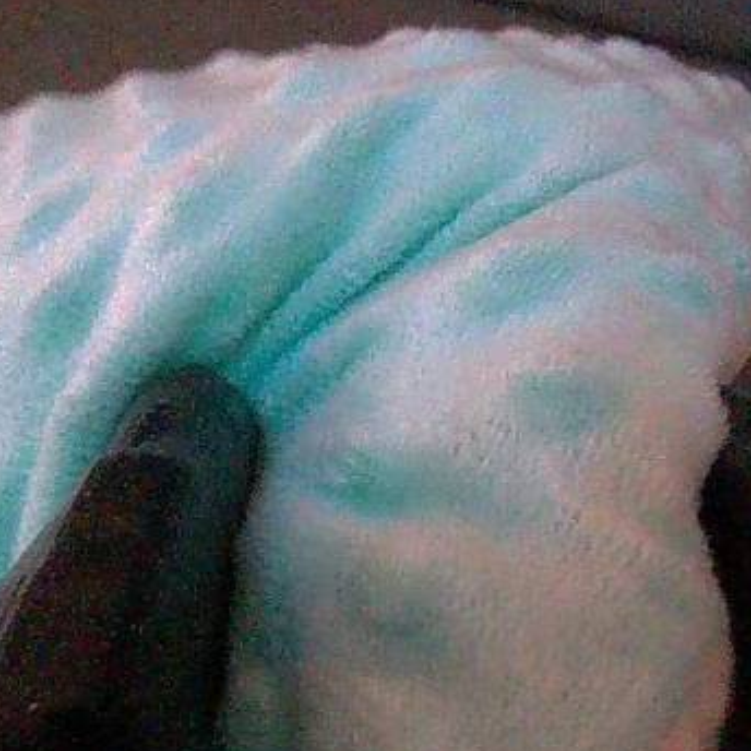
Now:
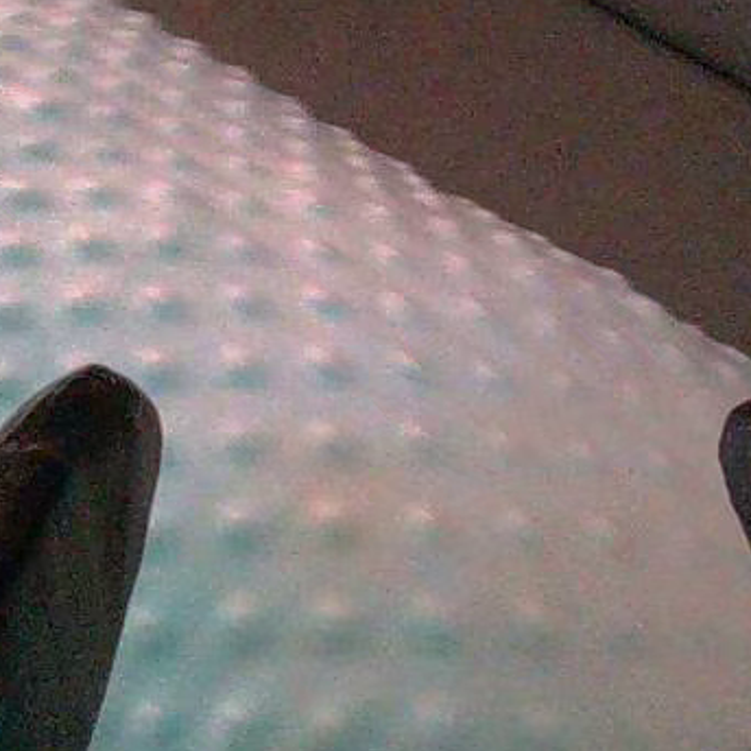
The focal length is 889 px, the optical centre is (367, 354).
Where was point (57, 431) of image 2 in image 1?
on the gripper
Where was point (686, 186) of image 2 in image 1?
hidden
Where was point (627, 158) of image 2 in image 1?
hidden
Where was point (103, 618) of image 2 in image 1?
on the gripper
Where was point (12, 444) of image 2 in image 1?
on the gripper
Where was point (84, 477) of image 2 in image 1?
on the gripper
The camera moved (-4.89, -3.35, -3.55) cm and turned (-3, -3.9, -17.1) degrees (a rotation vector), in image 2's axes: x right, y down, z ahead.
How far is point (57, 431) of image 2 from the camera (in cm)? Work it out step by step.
Same point in image 1: it moves with the camera, so can't triangulate
Depth by eye ≈ 8.0 cm
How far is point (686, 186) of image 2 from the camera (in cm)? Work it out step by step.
Same point in image 1: hidden, so can't triangulate
Depth by eye ≈ 39.8 cm
